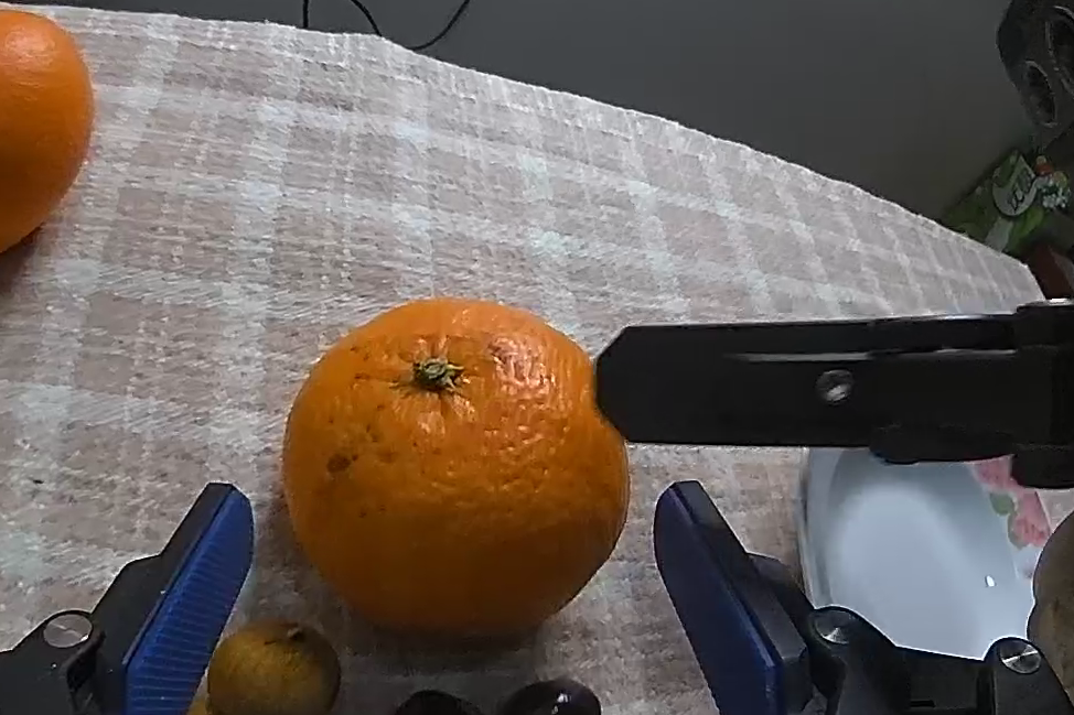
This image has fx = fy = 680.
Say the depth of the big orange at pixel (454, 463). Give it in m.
0.114 meters
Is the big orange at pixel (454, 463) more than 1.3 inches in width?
yes
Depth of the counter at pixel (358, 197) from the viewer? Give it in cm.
21.9 centimeters
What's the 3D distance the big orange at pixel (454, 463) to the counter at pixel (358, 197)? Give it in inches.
5.0 inches
